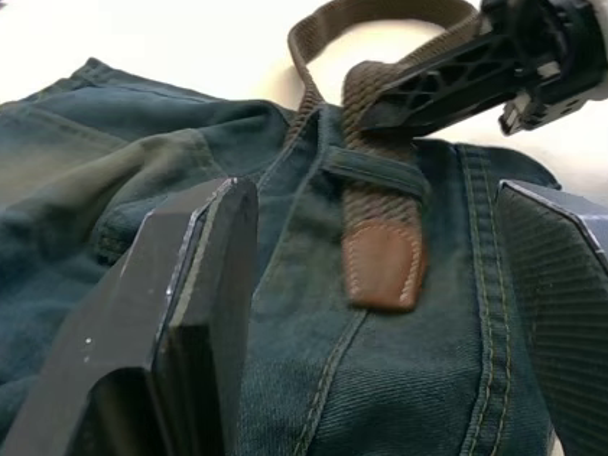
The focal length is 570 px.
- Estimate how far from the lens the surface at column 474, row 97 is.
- 255 millimeters
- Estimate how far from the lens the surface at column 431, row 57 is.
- 253 millimeters
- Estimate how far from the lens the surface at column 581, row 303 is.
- 68 millimeters
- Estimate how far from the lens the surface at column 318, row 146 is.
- 273 millimeters
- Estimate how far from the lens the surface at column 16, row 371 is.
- 200 millimeters
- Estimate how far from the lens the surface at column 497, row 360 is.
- 190 millimeters
